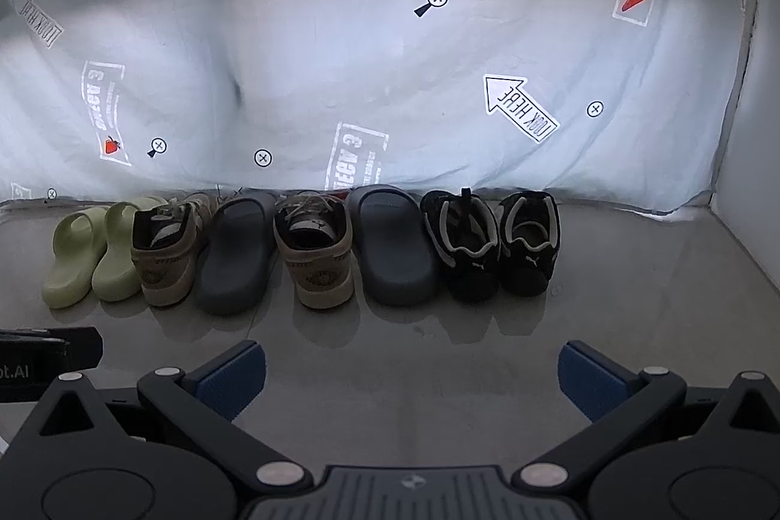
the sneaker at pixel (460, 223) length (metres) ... 0.142
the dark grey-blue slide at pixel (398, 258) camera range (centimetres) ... 57.8
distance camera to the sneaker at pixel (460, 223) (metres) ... 0.566
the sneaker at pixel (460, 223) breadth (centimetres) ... 7.9
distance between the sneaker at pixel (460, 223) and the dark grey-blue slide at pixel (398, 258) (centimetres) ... 9.2
